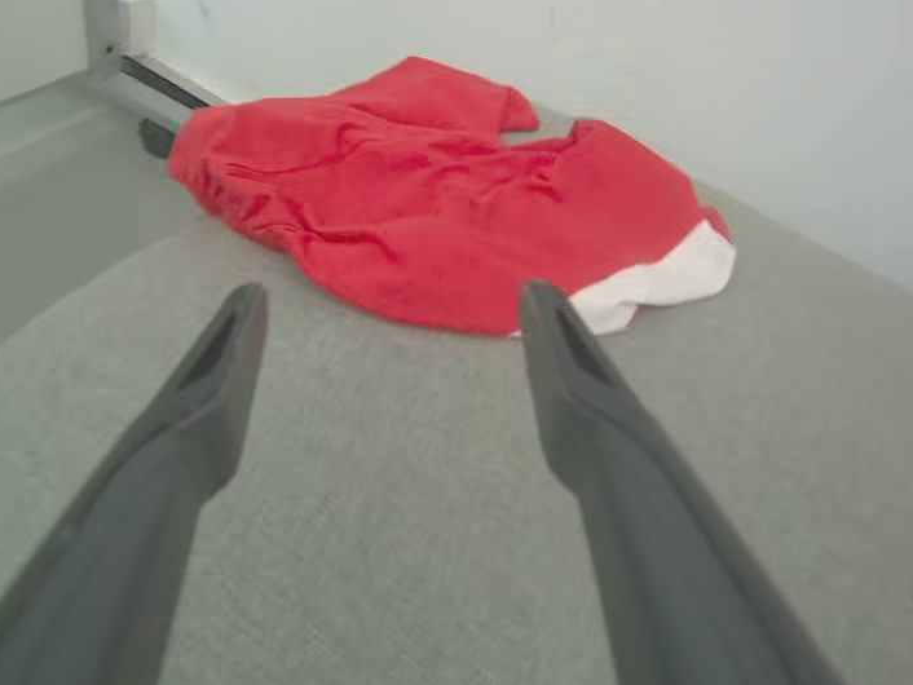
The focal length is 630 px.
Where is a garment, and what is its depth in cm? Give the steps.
Location: (439, 203)
Endpoints: (194, 115), (714, 295)
Size in pixels = sqrt((714 - 194)**2 + (295 - 115)**2) = 550 px
True size ~ 31.1 cm
Depth = focal length * true size / size in pixels = 630 * 31.1 / 550 = 35.6 cm
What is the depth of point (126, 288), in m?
0.293
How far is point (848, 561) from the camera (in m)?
0.248
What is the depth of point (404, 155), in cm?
35.9
